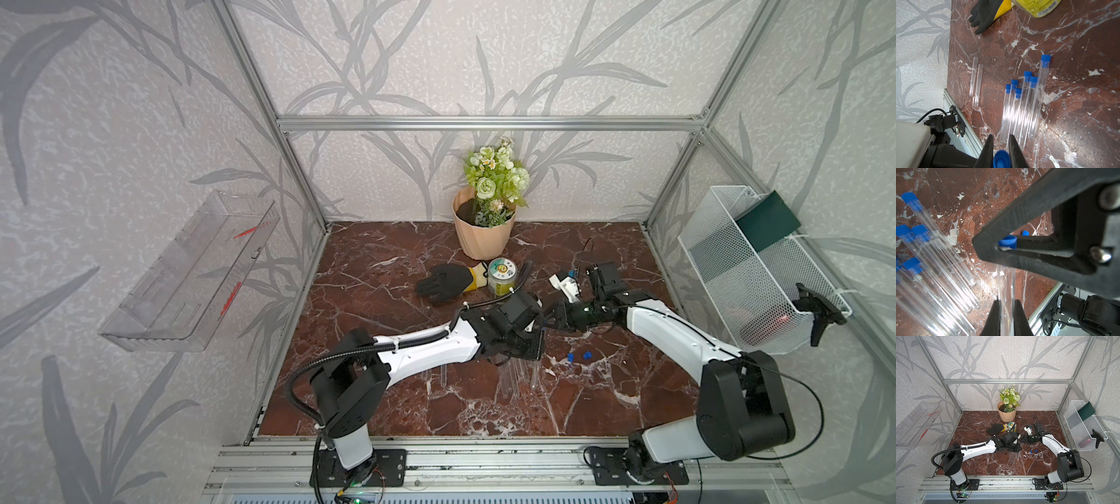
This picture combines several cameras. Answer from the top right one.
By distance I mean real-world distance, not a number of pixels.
Q1. What's the distance between point column 1086, row 112 and point column 967, row 137?
A1. Approx. 453 millimetres.

Q2. Tell me if point column 1086, row 112 is beyond 80 millimetres from the camera.
A2. Yes.

Q3. What's nearer the camera in this picture, point column 911, row 82 or the bright-blue stopper at column 1001, row 159?
A3. The bright-blue stopper at column 1001, row 159.

Q4. depth of point column 1006, row 66
A4. Approx. 252 millimetres.

Q5. Estimate depth: point column 1031, row 15.
A5. Approx. 200 millimetres.

Q6. Estimate the true distance between the bright-blue stopper at column 1001, row 159 and point column 911, row 82.
A6. Approx. 768 millimetres.

Q7. What's the distance to point column 1066, row 53 from the camera position?
A7. Approx. 163 millimetres.

Q8. How far would I have to move to get from point column 1018, row 147 to point column 1066, row 53 in a straight line?
A8. Approx. 154 millimetres.

